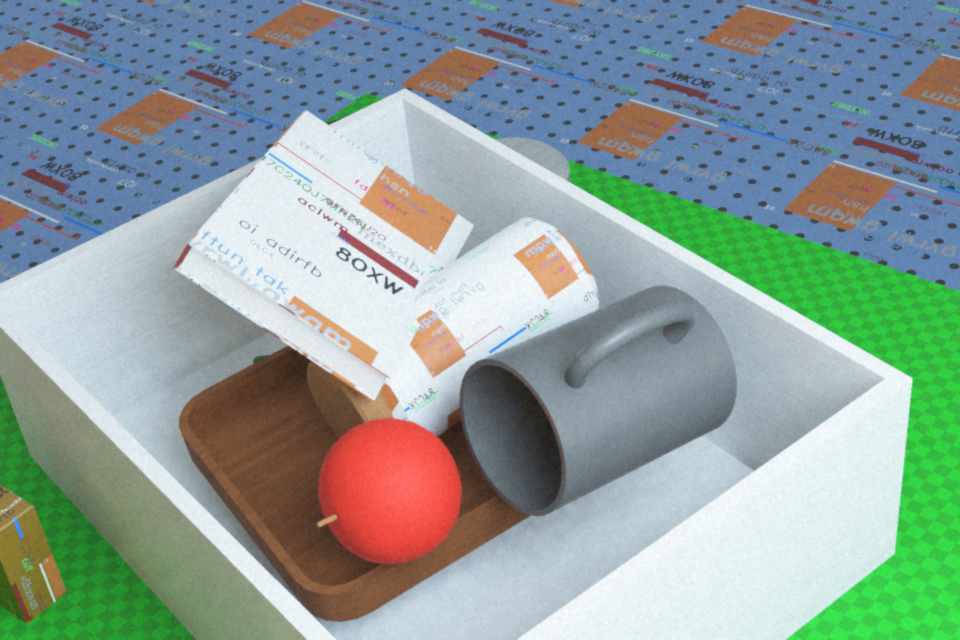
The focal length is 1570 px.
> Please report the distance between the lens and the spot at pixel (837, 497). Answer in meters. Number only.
0.747
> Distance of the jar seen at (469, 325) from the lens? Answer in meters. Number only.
0.818
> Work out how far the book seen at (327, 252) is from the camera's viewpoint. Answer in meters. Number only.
0.816
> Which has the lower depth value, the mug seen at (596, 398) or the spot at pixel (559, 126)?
mug seen at (596, 398)
